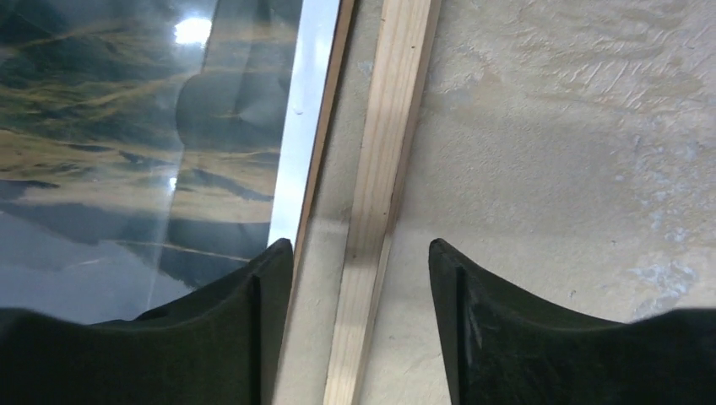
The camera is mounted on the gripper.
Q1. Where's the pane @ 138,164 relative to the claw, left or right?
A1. left

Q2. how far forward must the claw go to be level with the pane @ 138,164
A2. around 3.3cm

